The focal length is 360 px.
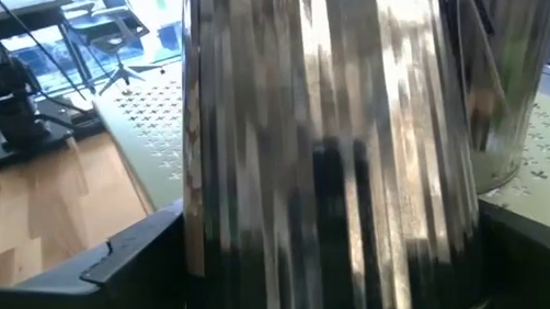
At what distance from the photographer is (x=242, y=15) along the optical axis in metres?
0.074

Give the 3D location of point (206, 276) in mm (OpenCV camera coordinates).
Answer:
(-14, 26, 76)

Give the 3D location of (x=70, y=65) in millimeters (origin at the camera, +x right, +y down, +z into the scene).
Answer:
(-1704, -749, 3072)

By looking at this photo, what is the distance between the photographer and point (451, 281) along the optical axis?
7.0 cm

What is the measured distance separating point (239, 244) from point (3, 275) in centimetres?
41.1

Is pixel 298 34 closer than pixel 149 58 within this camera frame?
Yes

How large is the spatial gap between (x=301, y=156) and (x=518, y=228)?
0.174 ft

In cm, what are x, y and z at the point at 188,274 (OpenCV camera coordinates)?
(-1.9, 2.7, 8.2)

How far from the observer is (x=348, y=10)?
2.76 inches

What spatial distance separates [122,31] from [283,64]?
319.3 cm

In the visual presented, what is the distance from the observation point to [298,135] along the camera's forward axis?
69mm

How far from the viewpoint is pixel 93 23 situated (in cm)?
281.7

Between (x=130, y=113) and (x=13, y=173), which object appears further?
(x=13, y=173)

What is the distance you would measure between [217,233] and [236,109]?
2.6 cm

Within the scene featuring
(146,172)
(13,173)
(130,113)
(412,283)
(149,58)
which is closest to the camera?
(412,283)

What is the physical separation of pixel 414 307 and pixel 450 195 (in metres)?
0.024

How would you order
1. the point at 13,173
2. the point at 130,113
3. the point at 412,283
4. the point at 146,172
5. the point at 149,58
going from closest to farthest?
1. the point at 412,283
2. the point at 146,172
3. the point at 130,113
4. the point at 13,173
5. the point at 149,58

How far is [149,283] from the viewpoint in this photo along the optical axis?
74 millimetres

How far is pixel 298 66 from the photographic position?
70 millimetres

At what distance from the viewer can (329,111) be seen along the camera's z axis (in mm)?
69

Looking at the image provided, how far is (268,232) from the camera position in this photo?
6.9cm

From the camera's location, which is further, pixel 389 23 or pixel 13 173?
pixel 13 173

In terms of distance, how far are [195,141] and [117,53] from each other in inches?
130.45
